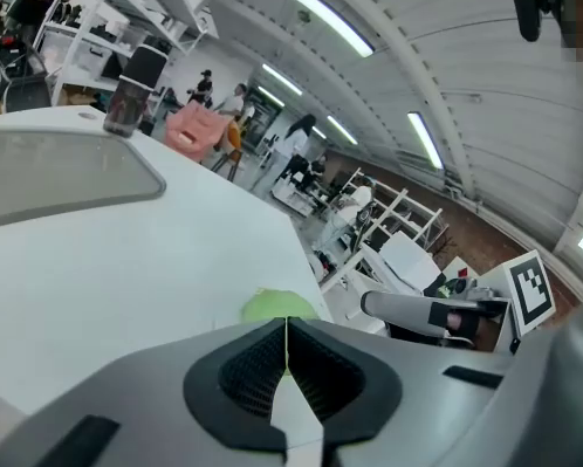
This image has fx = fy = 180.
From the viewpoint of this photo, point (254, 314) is 0.17 meters away.
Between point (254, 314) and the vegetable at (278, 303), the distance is 0.03 meters.
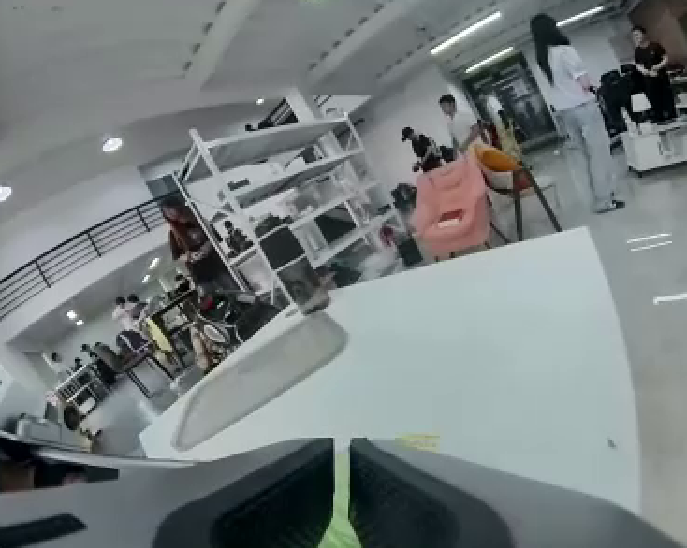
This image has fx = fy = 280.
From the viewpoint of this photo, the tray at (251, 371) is 0.53 meters away.
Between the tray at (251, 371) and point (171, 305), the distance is 2.88 meters.
